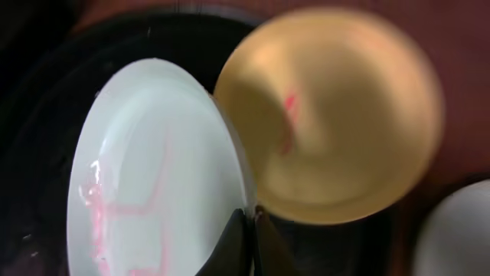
Robot self-check: advance 7 cm in gripper direction; still short of the plate at (154, 192)?
Answer:
nope
Lateral shift needed to align the end effector with the plate at (154, 192), in cm?
Answer:
Roughly 4.3 cm to the left.
